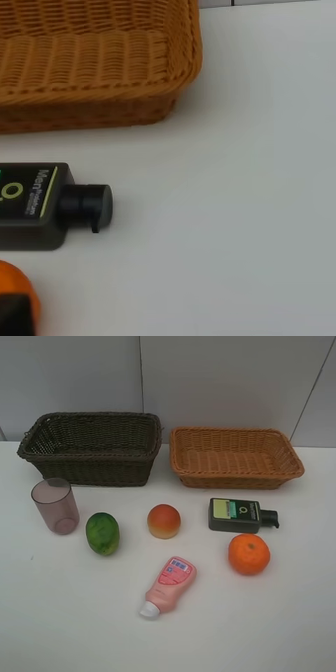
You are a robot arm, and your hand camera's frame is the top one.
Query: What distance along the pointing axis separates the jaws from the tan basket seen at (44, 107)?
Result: approx. 382 mm
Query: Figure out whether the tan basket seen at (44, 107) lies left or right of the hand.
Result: left
